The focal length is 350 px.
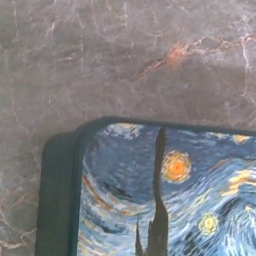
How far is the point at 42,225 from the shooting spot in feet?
0.538

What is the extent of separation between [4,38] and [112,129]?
9.7 centimetres

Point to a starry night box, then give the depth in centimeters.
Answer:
(226,214), 14.2 centimeters

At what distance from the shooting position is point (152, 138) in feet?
0.426

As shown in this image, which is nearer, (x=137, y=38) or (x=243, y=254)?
(x=243, y=254)

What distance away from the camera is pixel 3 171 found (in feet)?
0.585

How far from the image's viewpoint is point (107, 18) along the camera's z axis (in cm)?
20.8

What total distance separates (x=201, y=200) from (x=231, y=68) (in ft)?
0.450

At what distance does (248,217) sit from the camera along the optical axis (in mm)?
147

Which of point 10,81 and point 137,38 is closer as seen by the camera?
point 10,81

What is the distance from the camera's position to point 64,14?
197mm

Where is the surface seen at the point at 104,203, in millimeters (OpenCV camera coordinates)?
(-8, 26, 120)

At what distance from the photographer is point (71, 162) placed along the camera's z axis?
121 mm

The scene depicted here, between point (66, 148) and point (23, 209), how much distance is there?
0.065 metres

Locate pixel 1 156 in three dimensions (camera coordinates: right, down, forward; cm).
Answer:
(-6.5, 1.5, 17.9)

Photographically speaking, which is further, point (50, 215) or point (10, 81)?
point (10, 81)

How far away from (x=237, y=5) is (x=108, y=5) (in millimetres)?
104

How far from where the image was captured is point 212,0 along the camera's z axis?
243mm
